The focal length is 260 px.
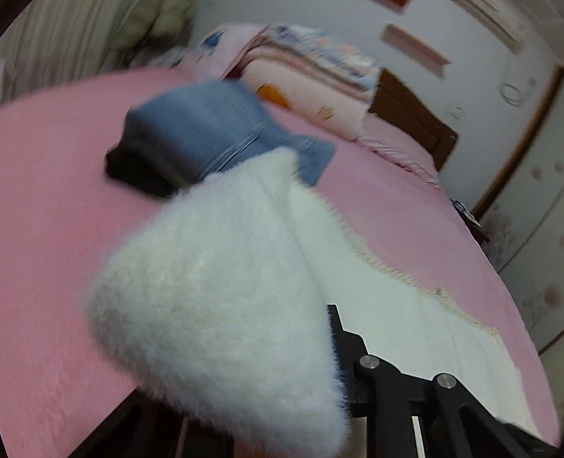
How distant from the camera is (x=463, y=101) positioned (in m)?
1.358

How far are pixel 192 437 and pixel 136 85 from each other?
3.162ft

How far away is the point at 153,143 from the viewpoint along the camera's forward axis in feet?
0.832

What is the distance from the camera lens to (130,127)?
246 mm

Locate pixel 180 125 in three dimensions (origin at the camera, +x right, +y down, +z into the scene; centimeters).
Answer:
(-12.0, -12.4, 26.9)

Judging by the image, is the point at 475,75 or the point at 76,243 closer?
the point at 76,243

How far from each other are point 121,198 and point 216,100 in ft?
0.695

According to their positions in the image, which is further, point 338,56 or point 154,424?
point 338,56

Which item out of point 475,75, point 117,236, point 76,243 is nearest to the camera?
point 76,243

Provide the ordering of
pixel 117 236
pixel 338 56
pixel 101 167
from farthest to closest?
pixel 338 56
pixel 101 167
pixel 117 236

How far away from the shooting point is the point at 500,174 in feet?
4.955

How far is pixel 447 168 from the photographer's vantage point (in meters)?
1.627

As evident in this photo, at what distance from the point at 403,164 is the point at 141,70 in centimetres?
145.3

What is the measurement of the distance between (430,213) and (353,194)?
40.1 cm

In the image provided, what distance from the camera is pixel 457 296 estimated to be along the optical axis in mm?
418

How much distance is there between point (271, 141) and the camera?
38.1 centimetres

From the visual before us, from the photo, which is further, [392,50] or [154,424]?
[392,50]

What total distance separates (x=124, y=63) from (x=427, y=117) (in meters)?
2.175

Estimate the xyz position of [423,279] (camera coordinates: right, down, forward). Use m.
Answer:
(0.258, 0.089, 0.407)

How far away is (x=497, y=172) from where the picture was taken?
1.511 meters

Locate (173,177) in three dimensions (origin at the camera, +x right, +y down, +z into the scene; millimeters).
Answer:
(-123, -60, 268)

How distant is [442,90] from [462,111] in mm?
224

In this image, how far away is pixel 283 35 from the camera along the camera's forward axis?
0.931 metres
